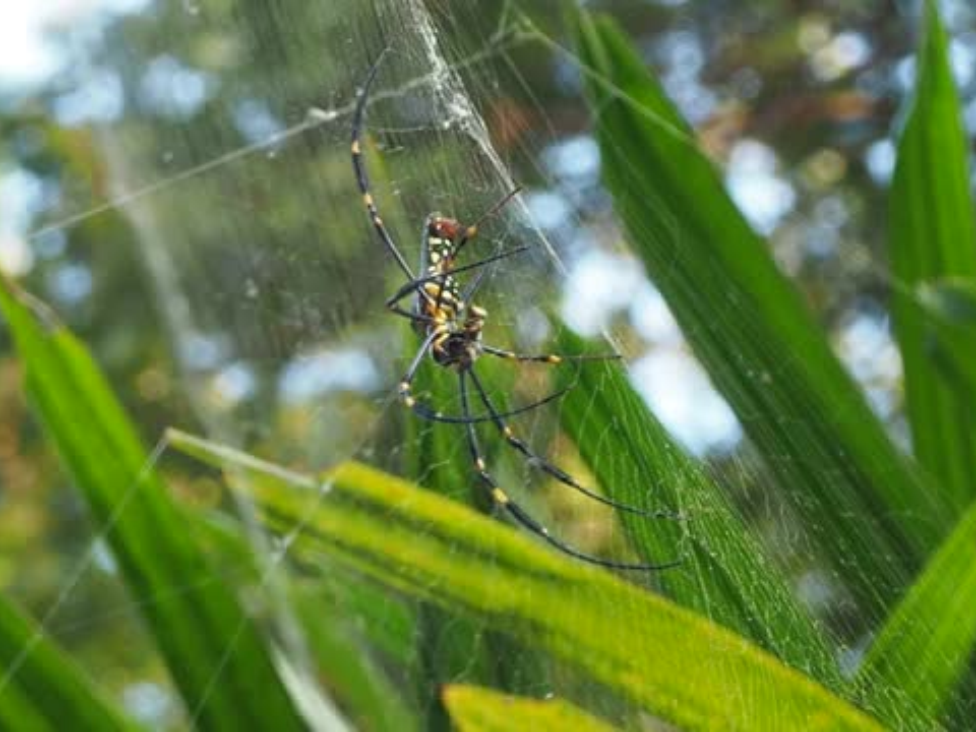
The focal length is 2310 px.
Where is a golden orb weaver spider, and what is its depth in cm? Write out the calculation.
Location: (466, 342)
Endpoints: (356, 98), (588, 562)
Apparent size = √((588 - 356)² + (562 - 98)²) = 519 px
Actual size ≈ 12.2 cm
Depth = focal length × actual size / apparent size = 2310 × 12.2 / 519 = 54.3 cm
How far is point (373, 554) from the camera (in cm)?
58.1
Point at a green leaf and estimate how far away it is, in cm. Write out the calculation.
Location: (755, 332)
Endpoints: (576, 27), (905, 584)
Apparent size = √((905 - 576)² + (584 - 27)²) = 647 px
Actual size ≈ 14.4 cm
Depth = focal length × actual size / apparent size = 2310 × 14.4 / 647 = 51.4 cm
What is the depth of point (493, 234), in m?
0.520
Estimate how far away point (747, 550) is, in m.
0.441
